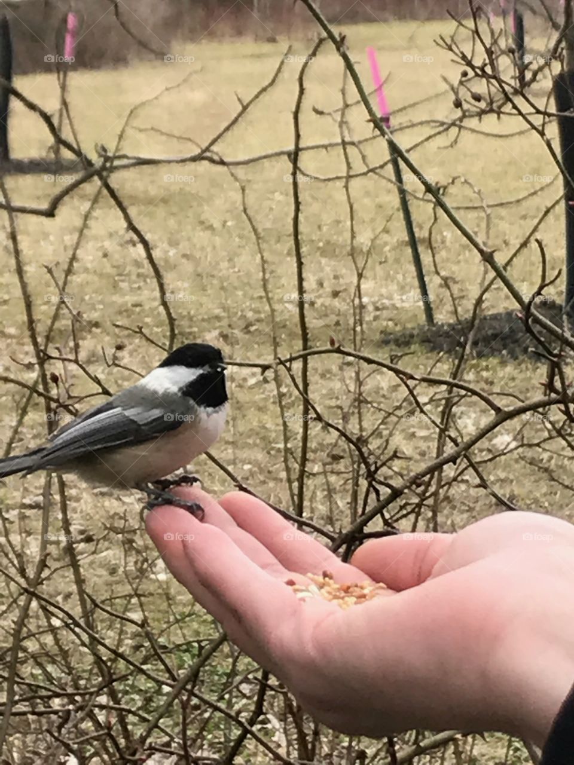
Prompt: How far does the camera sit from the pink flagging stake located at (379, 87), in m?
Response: 4.69 meters.

